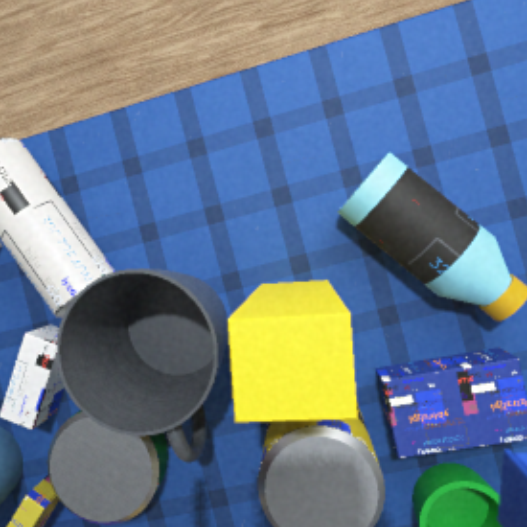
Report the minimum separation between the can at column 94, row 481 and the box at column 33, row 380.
1.4 cm.
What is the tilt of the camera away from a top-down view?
5°.
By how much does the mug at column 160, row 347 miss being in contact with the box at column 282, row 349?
1.9 cm.
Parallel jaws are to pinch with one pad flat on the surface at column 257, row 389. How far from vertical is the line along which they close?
0°.
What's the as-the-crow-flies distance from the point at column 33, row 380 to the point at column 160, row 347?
9.3 cm.
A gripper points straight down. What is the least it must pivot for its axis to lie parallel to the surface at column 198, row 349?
90°.
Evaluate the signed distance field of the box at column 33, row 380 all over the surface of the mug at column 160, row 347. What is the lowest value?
3.4 cm.
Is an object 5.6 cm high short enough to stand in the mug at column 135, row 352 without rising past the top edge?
Yep.
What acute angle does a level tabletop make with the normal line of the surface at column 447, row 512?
90°.
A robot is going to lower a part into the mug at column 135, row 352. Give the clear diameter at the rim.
9.2 cm.
